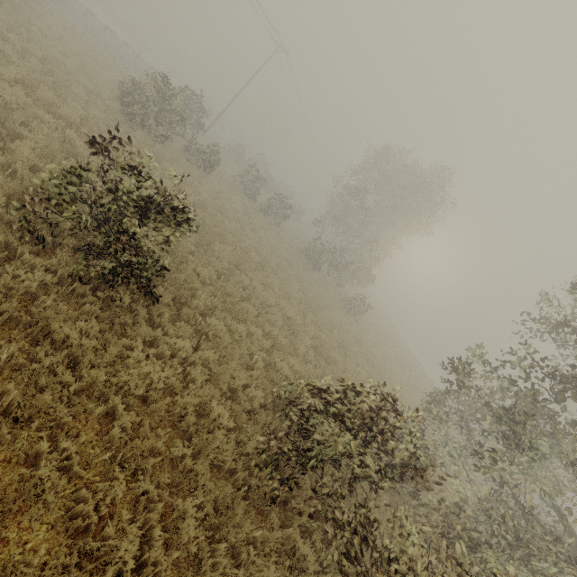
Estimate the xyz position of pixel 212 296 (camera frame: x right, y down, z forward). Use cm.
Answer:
(-249, 25, 944)

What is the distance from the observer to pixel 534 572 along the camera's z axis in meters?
6.30

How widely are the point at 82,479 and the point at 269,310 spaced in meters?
8.45

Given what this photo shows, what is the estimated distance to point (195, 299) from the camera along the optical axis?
319 inches

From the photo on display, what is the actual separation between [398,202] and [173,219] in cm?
2396

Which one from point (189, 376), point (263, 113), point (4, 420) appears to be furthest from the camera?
point (263, 113)

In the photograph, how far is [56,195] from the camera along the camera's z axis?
4.91 m

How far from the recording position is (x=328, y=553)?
545 cm

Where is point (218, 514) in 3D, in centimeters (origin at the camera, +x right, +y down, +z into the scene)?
(-108, 350, 447)

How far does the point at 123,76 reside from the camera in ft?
69.3

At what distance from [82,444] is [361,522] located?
4.22 m

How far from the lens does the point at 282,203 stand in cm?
2562

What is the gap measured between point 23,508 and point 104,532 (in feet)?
2.93

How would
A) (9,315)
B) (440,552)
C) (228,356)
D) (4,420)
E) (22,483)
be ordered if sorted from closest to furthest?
(22,483) < (4,420) < (440,552) < (9,315) < (228,356)

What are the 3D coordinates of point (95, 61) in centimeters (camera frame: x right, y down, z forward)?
(-1195, -1401, 1783)

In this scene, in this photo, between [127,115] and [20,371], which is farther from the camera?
[127,115]

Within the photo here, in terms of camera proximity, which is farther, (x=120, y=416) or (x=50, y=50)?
(x=50, y=50)

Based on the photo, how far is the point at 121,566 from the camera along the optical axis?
3.10 meters

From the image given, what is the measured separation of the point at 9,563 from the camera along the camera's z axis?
108 inches

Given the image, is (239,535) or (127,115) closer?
(239,535)

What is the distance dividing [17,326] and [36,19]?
719 inches

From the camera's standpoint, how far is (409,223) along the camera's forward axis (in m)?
25.2
